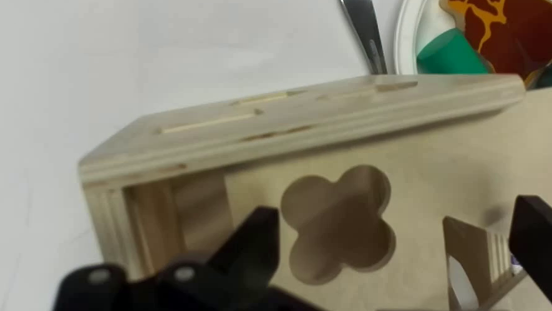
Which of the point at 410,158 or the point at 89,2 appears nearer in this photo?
the point at 410,158

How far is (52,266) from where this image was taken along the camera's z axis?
0.267 m

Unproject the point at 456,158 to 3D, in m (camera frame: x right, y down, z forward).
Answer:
(0.066, 0.001, 0.164)

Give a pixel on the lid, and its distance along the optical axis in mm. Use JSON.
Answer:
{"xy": [419, 183], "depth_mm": 165}

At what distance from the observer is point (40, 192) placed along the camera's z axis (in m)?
0.260

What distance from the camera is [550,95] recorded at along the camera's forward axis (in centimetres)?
16.2

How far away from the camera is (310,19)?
0.883 feet

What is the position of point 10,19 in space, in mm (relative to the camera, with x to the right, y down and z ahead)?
(-135, -70, 243)

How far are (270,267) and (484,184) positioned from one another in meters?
0.087

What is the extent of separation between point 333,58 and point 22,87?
171 mm

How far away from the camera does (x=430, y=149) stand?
0.163 meters

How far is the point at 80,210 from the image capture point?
26.5 centimetres

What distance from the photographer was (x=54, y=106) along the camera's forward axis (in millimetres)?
254

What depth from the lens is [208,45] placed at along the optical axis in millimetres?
262

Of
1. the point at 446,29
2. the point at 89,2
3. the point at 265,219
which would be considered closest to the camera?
the point at 265,219

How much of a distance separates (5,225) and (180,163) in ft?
0.586

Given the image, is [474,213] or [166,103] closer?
[474,213]
